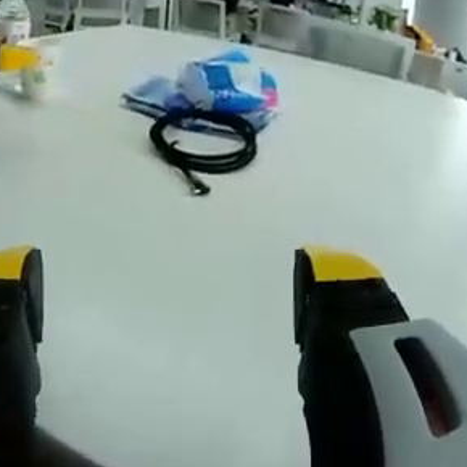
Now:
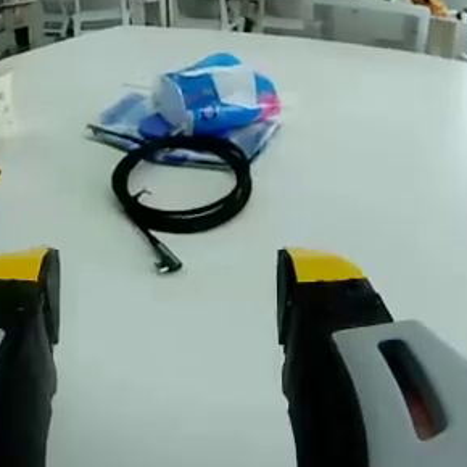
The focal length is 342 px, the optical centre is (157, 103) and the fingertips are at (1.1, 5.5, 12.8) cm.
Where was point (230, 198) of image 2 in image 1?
[242, 152]
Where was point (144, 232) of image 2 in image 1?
[179, 167]
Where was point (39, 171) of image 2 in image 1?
[80, 127]
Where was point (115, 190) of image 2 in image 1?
[152, 140]
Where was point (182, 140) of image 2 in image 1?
[203, 113]
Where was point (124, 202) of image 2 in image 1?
[161, 147]
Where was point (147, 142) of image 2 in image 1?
[173, 112]
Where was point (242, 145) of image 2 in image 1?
[250, 120]
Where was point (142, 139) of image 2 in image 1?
[169, 109]
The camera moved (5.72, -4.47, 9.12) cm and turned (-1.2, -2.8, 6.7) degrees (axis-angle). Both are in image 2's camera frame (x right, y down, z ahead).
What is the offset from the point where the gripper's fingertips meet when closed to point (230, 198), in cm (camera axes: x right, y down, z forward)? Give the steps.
Match in image 1: (242, 152)
Lens distortion: small
With the camera's turn undone = (242, 152) rotated by (1.2, 2.8, -6.7) degrees = (265, 134)
Disparity in y = 134 − 198 = -64 px
Pixels from centre = 134 − 103 = 31 px
Depth = (focal length × move down − pixels from centre × move ahead) / disparity = (342 × (-4.47) − 31 × 9.12) / (-64) = (-1528.74 − 282.72) / (-64) = -1811.46 / (-64) = 28.3 cm
Right of the camera ≈ 6.2 cm
Down from the camera ≈ 8.3 cm
From the fingertips = (right, down, depth) − fingertips = (6.2, 8.3, 28.3) − (1.1, 5.5, 12.8) = (5.1, 2.8, 15.5) cm
Between the fingers? no
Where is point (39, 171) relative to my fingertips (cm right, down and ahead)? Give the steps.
Match in image 1: (80, 127)
Lens distortion: too large to triangulate
Depth by eye ≈ 35.1 cm
Right of the camera ≈ -12.9 cm
Down from the camera ≈ 7.5 cm
From the fingertips = (right, down, depth) − fingertips = (-12.9, 7.5, 35.1) − (1.1, 5.5, 12.8) = (-14.0, 2.0, 22.3) cm
Between the fingers? no
